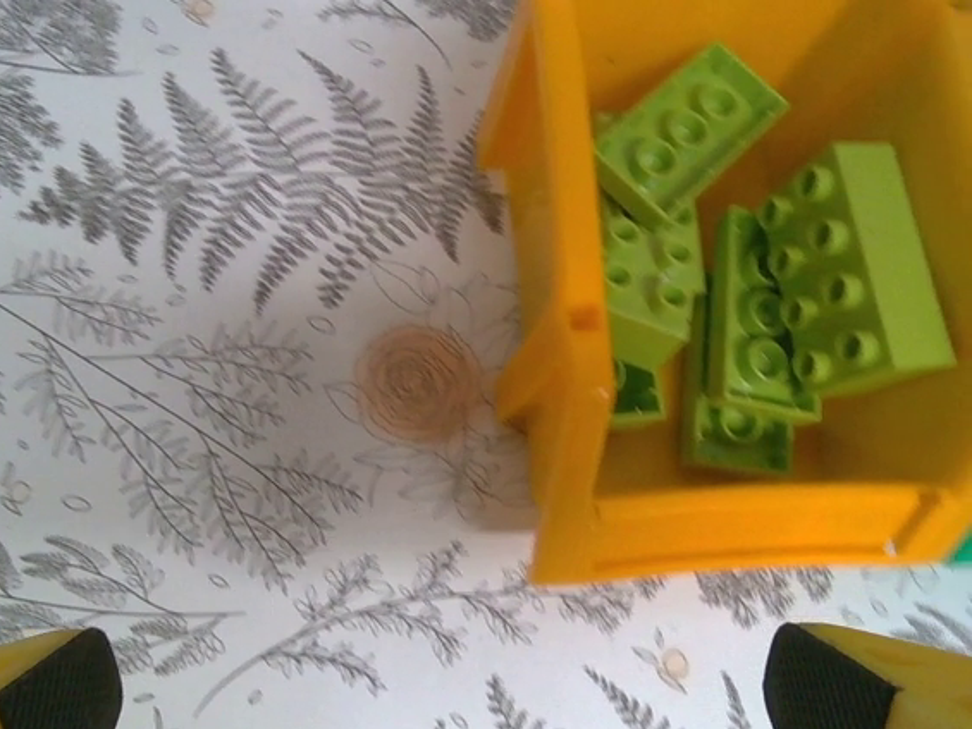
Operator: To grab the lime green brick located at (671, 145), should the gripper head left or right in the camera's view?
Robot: right
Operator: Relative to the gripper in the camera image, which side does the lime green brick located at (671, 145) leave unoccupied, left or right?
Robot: left
